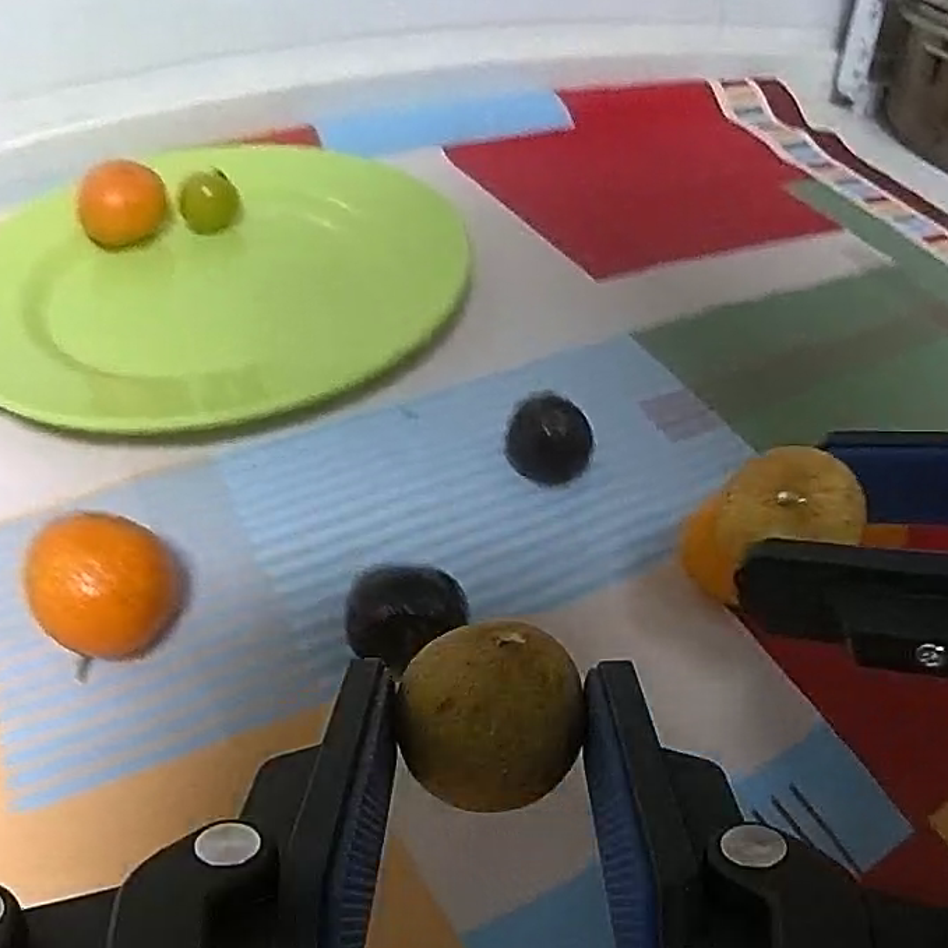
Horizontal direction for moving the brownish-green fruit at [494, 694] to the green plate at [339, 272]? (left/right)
left

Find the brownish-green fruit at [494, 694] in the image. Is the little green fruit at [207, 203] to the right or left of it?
left

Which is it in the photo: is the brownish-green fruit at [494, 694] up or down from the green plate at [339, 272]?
down

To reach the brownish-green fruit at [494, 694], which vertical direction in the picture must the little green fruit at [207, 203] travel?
down

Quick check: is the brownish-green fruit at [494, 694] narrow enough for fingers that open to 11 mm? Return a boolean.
false

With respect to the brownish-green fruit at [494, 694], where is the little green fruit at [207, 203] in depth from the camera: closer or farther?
farther

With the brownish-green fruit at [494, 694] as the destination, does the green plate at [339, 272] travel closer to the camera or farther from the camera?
closer

